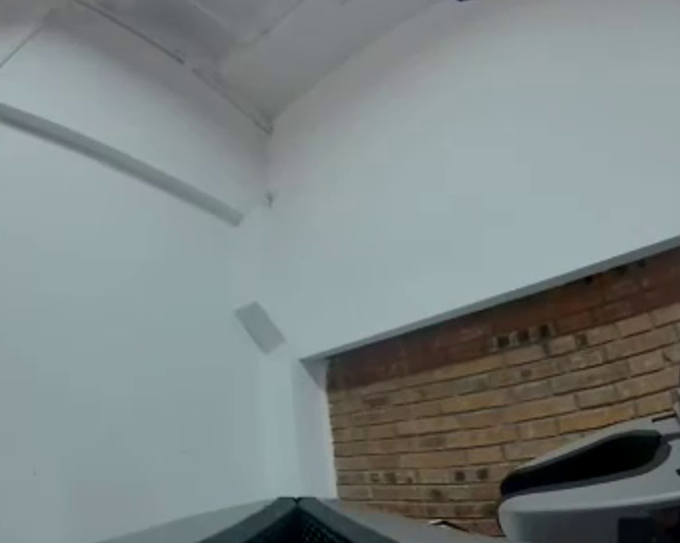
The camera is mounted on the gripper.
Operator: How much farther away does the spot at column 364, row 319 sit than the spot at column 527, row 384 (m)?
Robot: Approximately 0.255 meters
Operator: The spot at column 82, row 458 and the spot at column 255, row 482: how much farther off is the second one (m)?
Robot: Approximately 0.403 meters
